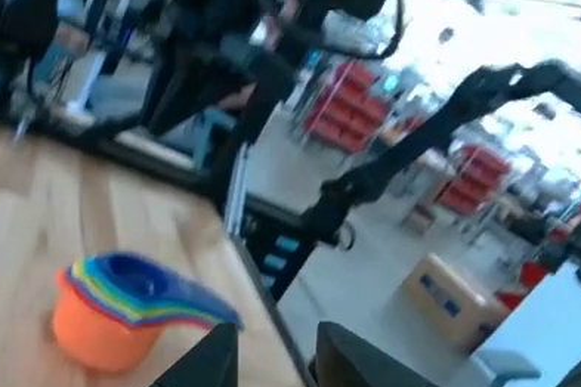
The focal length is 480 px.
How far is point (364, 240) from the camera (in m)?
4.857
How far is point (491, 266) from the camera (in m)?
4.545
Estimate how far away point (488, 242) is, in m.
4.804
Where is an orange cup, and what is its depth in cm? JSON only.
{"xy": [110, 346], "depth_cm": 34.6}
